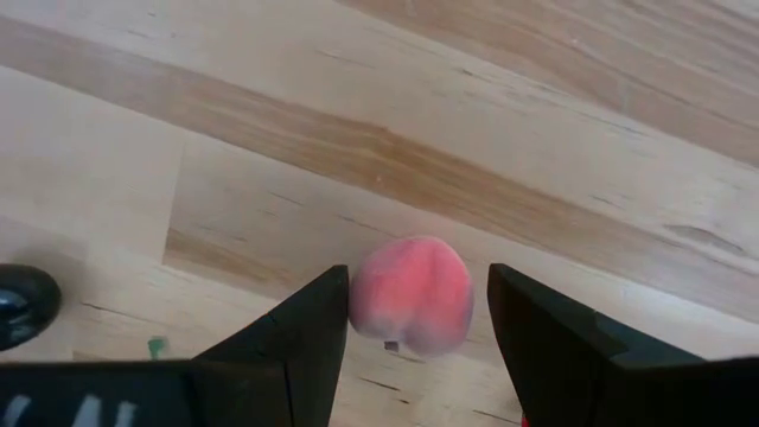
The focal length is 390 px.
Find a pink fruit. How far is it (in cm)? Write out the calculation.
Position in the image: (412, 298)
Endpoints: (411, 239), (411, 348)
Size in pixels = 348 - 239 = 109 px
True size: about 3.0 cm
Depth = focal length * true size / size in pixels = 390 * 3.0 / 109 = 10.7 cm
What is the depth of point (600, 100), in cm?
10.8
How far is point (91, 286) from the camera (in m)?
0.122
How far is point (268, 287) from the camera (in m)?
0.123
